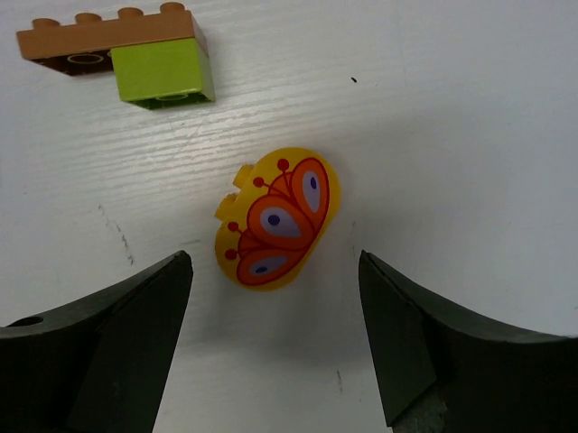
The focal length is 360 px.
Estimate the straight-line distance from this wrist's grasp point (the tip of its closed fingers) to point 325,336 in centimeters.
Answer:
6.6

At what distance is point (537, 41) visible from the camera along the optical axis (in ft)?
0.550

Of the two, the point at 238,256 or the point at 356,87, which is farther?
the point at 356,87

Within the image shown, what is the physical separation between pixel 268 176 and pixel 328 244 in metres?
0.057

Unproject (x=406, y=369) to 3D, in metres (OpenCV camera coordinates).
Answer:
(0.031, 0.039, 0.093)

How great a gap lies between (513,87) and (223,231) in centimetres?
15.5

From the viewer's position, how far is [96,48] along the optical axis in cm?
12.9

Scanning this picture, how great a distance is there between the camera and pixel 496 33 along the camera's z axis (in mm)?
166

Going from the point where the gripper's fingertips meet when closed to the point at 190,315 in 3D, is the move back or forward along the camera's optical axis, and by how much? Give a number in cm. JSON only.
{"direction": "forward", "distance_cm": 3.4}

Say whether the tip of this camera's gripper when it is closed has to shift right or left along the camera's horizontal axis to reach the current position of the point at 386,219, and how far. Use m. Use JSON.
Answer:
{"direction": "right", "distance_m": 0.055}

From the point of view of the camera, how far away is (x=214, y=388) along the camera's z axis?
192 mm

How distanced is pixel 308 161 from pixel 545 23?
0.447 ft

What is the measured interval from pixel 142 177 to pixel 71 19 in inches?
2.92

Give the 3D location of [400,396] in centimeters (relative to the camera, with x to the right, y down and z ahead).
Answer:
(3.1, 4.9, 9.8)

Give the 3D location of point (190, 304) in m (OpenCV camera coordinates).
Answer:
(-0.051, 0.043, 0.182)

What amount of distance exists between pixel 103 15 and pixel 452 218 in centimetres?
19.1

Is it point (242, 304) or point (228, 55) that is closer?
point (228, 55)

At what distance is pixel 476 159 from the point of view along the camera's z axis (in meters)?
0.177

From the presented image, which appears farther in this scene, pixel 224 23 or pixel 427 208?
pixel 427 208

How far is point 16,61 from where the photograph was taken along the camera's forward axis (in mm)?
156

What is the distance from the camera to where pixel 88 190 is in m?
0.169

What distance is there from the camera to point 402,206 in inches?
7.04

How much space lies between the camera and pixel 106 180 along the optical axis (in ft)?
0.552

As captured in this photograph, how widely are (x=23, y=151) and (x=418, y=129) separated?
0.618 ft

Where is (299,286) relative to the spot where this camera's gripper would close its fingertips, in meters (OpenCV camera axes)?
(0.012, 0.017, 0.035)
